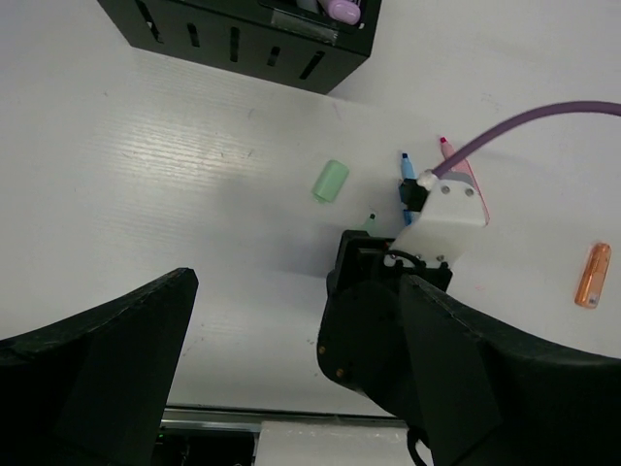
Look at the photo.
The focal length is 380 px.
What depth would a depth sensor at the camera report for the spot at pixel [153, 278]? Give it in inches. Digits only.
14.9
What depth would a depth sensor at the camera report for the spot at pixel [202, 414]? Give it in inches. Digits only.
16.1
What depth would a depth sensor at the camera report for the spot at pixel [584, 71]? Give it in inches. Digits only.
17.6
